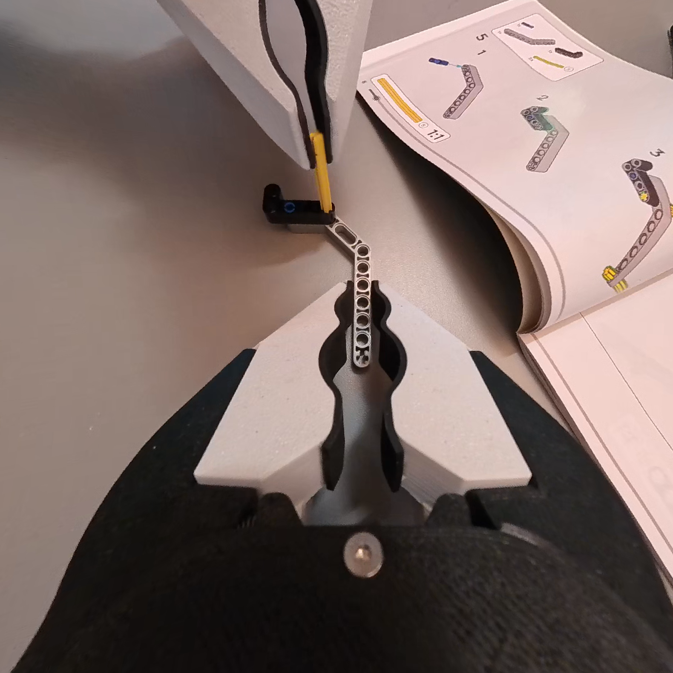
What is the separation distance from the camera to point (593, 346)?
0.139 m

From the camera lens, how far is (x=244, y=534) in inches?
2.17

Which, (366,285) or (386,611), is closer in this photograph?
(386,611)

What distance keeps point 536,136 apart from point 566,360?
3.85 inches

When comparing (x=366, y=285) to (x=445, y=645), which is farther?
(x=366, y=285)

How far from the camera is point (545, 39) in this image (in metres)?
0.171

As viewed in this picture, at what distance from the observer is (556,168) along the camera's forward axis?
4.89 inches

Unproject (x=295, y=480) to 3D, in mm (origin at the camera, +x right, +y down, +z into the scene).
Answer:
(-7, 28, 71)

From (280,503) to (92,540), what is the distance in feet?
0.097

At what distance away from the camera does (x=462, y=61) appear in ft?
0.566

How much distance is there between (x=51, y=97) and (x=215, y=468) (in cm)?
23.1

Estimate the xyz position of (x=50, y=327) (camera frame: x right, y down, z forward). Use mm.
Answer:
(-122, -5, 159)

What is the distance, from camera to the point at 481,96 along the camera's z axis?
0.529ft

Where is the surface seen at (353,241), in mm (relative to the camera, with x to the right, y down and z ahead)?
(9, -45, 157)

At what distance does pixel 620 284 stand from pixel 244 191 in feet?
0.547

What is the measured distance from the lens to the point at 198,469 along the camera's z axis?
0.069m

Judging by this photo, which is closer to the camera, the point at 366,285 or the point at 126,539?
the point at 126,539

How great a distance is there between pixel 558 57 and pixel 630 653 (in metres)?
0.241

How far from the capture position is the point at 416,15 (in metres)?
0.187

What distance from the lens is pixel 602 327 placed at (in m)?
0.140

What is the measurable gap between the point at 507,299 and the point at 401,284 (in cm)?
4.8
